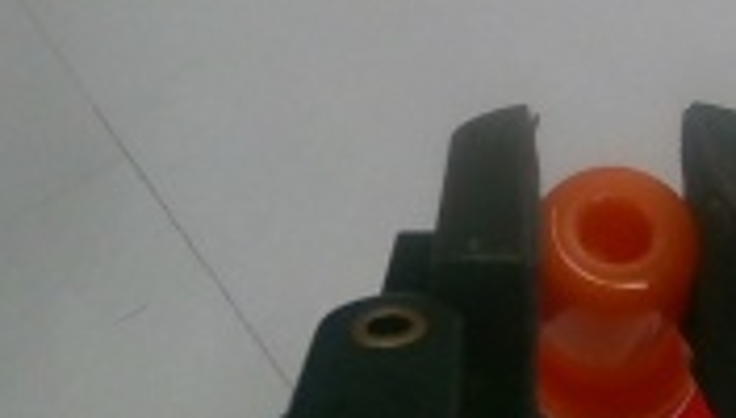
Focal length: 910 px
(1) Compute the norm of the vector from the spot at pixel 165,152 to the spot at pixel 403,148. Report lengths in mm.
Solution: Close to 63 millimeters.
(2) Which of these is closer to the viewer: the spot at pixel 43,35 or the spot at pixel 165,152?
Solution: The closer one is the spot at pixel 165,152.
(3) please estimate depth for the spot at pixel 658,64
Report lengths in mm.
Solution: 220 millimeters.
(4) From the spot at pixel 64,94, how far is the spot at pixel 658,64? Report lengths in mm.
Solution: approx 163 millimeters
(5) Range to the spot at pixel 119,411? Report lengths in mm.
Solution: 196 millimeters or so.
